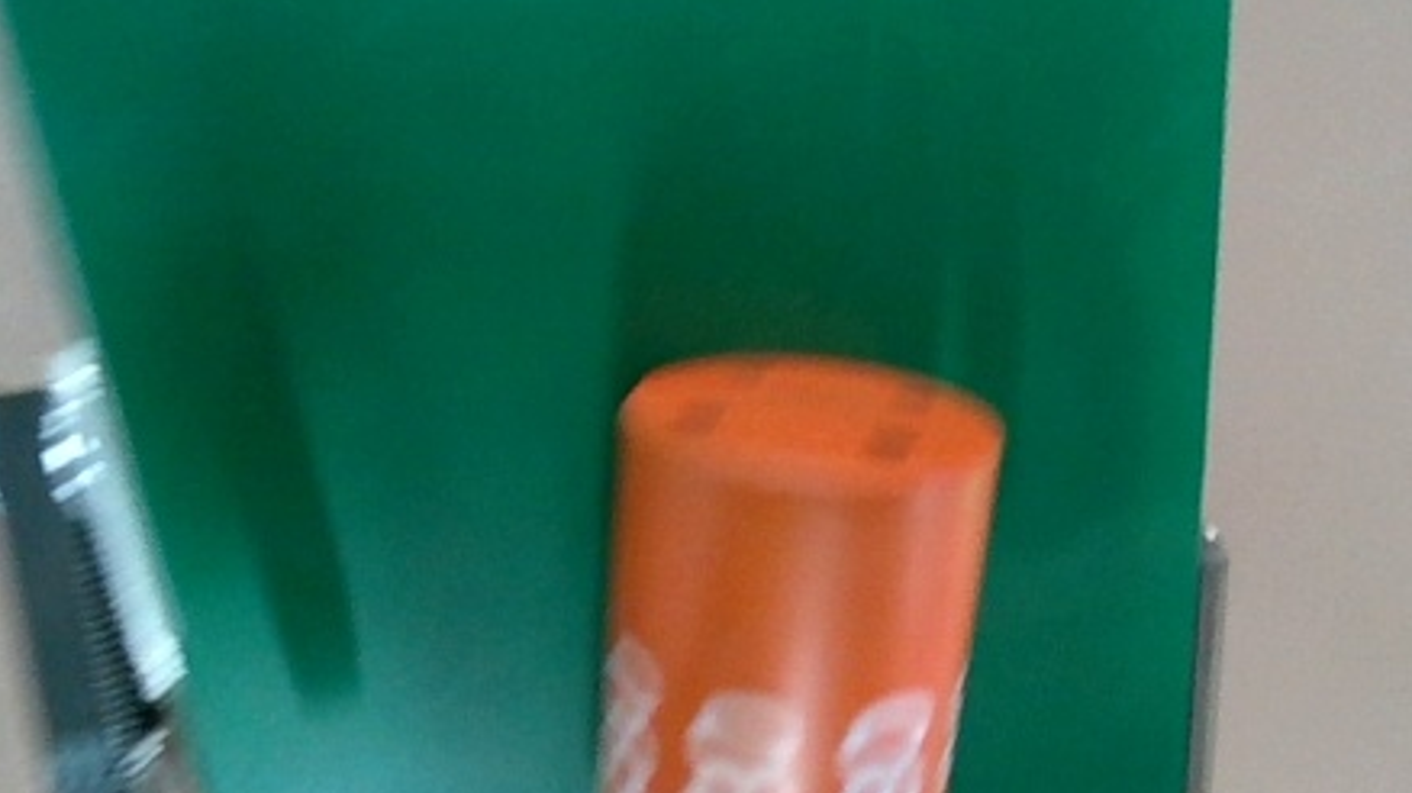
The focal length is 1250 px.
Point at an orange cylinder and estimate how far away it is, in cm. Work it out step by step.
Pixel: (788, 726)
Opposite edges: (604, 688), (952, 742)
Apparent size = sqrt((952 - 604)^2 + (742 - 688)^2) = 352 px
True size ≈ 4.3 cm
Distance from the camera = focal length * true size / apparent size = 1250 * 4.3 / 352 = 15.3 cm
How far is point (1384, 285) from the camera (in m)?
0.271
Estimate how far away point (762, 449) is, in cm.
13.7
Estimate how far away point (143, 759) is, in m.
0.174
